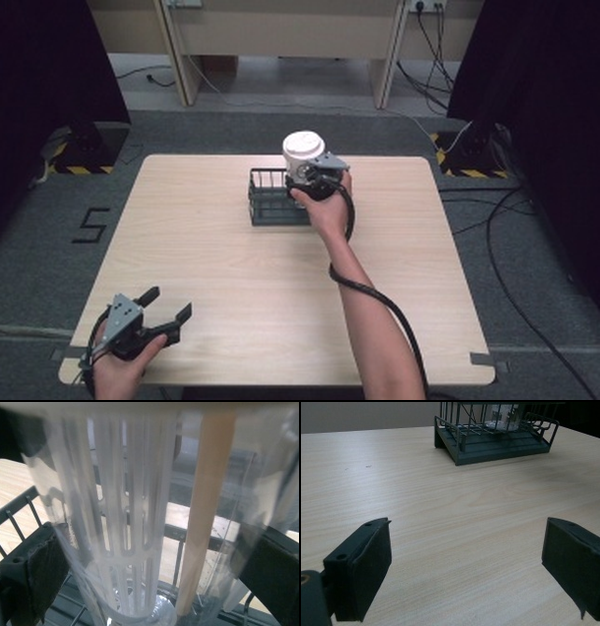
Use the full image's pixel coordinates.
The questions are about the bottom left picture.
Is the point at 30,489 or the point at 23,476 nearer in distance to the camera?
the point at 30,489

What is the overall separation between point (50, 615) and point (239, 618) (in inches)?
6.05

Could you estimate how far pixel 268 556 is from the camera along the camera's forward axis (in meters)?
0.079

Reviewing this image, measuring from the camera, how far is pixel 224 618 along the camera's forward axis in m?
0.171

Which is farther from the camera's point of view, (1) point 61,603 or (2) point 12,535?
(2) point 12,535

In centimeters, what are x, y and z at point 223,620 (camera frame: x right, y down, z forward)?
(5.7, 8.3, 17.0)

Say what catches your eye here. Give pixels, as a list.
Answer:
- clear plastic cup [145,521]
- wooden stirrer [203,511]

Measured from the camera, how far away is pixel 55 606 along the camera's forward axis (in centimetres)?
17.6

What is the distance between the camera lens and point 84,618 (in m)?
0.170

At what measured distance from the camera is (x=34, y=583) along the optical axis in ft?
0.207

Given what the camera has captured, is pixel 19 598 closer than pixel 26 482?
Yes

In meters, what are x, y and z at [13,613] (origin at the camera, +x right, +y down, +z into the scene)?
(-0.042, 0.031, 0.062)

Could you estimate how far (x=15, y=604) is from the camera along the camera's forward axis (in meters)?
0.062

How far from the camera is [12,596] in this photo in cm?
6.0

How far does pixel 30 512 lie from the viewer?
0.308 m

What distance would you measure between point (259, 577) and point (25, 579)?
0.263 ft

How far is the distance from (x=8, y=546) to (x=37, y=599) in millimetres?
240
